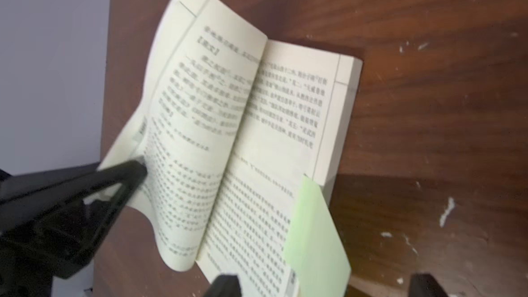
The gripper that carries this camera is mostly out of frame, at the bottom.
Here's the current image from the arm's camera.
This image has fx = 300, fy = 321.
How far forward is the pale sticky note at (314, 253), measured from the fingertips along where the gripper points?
5.6 centimeters
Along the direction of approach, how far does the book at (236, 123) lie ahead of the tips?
12.5 centimeters
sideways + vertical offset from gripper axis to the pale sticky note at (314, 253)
0.2 centimeters to the left / 5.5 centimeters down
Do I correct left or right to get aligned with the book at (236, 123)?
left
